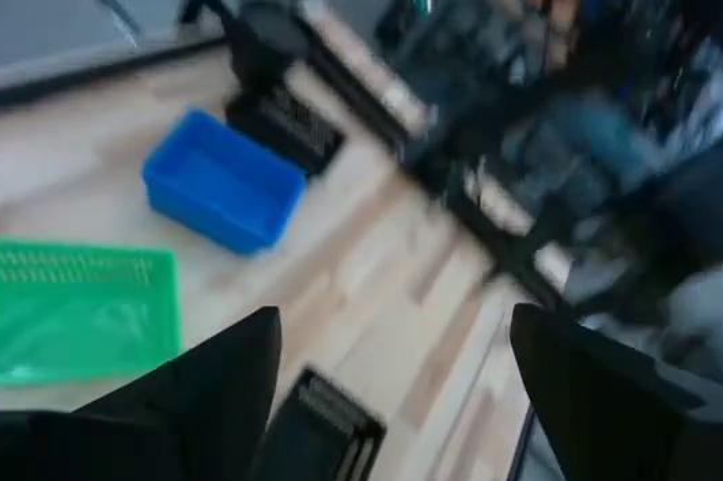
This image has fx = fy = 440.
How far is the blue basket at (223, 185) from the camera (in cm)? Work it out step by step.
Actual size ≈ 12.5 cm
Edge pixels: (195, 230), (248, 140)
Size in the image = √((248 − 195)² + (230 − 140)²) = 104 px
Distance = focal length × actual size / size in the image = 440 × 12.5 / 104 = 52.9 cm
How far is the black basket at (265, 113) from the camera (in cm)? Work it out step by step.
Actual size ≈ 15.8 cm
Edge pixels: (238, 94), (333, 154)
Size in the image = √((333 − 238)² + (154 − 94)²) = 112 px
Distance = focal length × actual size / size in the image = 440 × 15.8 / 112 = 62.1 cm
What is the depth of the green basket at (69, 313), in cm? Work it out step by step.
Actual size ≈ 11.2 cm
Edge pixels: (63, 245), (63, 379)
Size in the image = 379 − 245 = 134 px
Distance = focal length × actual size / size in the image = 440 × 11.2 / 134 = 36.8 cm
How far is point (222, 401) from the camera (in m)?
0.071
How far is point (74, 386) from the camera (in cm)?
37.6
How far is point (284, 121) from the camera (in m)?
0.635
